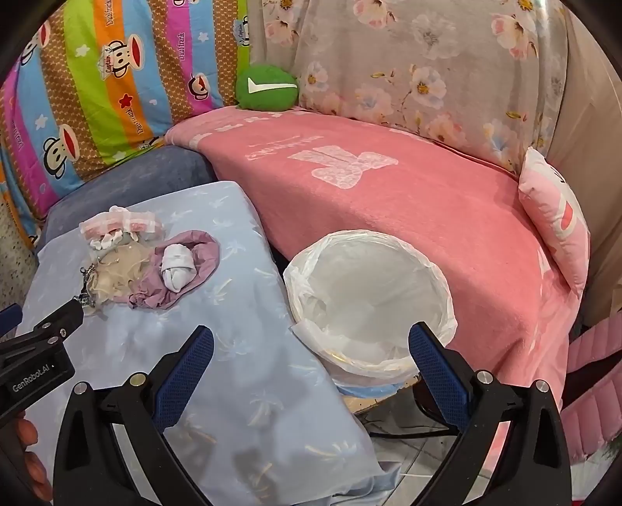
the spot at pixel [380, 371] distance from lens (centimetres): 23.8
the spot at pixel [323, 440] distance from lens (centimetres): 19.9
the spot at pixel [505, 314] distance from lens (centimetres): 29.5
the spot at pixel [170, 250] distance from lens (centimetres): 31.7
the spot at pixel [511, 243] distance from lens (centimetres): 38.3
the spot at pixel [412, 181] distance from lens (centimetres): 53.1
